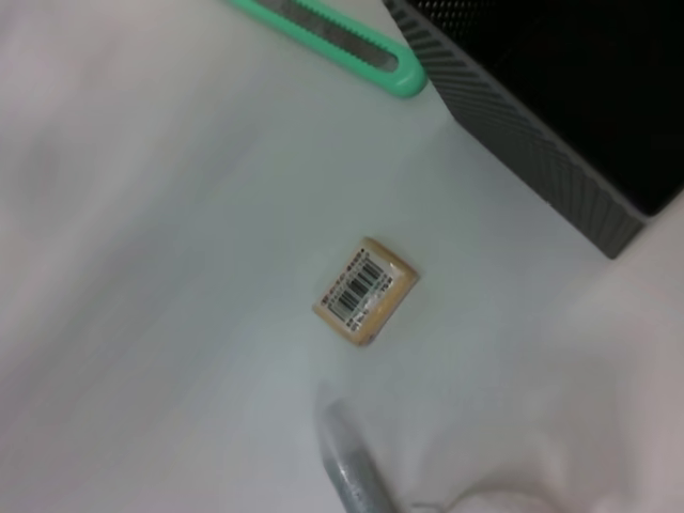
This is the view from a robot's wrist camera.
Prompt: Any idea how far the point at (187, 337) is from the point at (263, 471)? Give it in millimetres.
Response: 58 mm

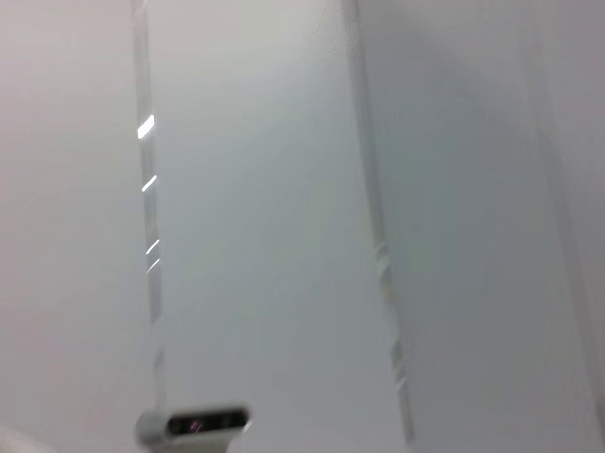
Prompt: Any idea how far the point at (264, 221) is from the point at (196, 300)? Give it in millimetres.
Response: 134 mm

